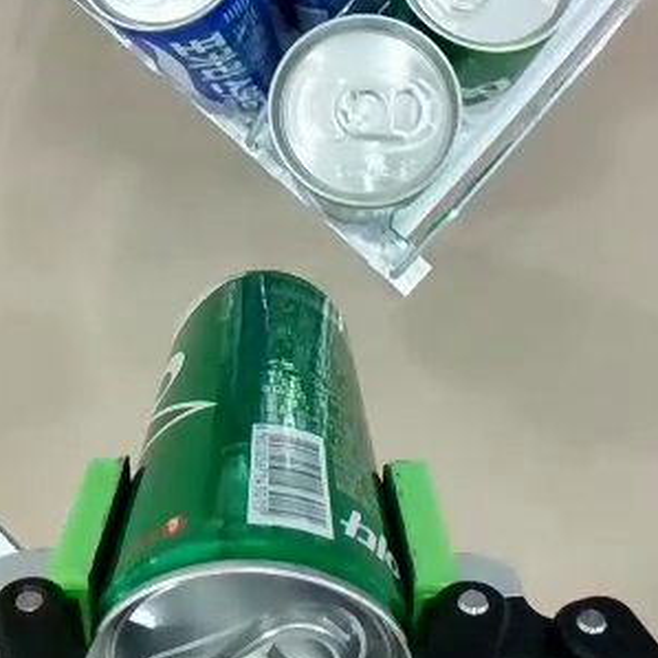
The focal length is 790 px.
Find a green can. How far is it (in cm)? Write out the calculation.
Position in the image: (262, 465)
Endpoints: (125, 523), (382, 506)
Apparent size = √((382 − 125)² + (523 − 506)²) = 258 px
True size ≈ 4.0 cm
Depth = focal length × true size ÷ apparent size = 790 × 4.0 ÷ 258 = 12.2 cm
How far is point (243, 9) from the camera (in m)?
0.229
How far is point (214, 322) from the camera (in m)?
0.178
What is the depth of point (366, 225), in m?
0.326
